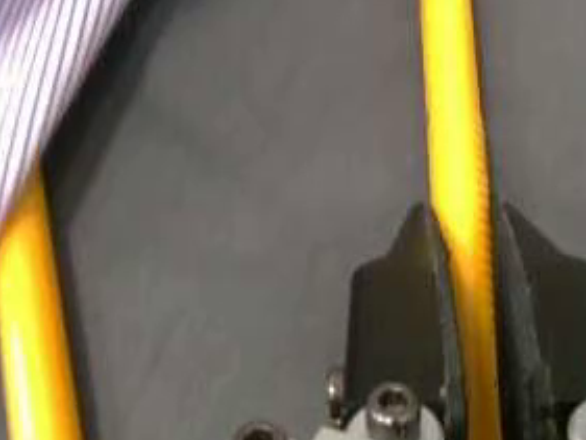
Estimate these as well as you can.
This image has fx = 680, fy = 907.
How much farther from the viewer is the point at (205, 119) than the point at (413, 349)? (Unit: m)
0.073
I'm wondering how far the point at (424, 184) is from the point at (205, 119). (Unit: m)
0.056
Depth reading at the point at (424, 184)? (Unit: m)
0.157
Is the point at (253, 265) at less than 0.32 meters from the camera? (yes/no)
Yes
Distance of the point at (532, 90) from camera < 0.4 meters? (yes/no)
Yes
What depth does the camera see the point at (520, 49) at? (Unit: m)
0.162
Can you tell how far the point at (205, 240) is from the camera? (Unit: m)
0.165
